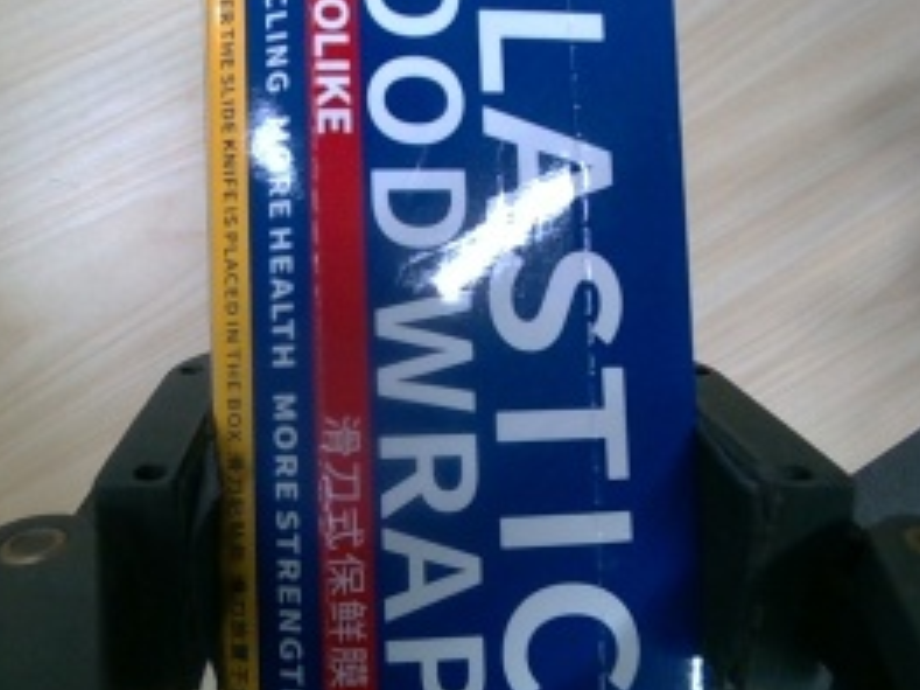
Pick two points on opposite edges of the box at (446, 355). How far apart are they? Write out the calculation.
Actual size ≈ 5.3 cm
Edges: (216, 361), (692, 349)
Size in pixels = √((692 − 216)² + (361 − 349)²) = 476 px
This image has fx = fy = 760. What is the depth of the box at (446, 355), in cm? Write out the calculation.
Depth = focal length × actual size / size in pixels = 760 × 5.3 / 476 = 8.5 cm
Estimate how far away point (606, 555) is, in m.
0.081
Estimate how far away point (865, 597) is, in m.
0.064
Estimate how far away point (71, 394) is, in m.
0.280
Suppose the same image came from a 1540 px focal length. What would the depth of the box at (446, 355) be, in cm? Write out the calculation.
Depth = focal length × actual size / size in pixels = 1540 × 5.3 / 476 = 17.1 cm
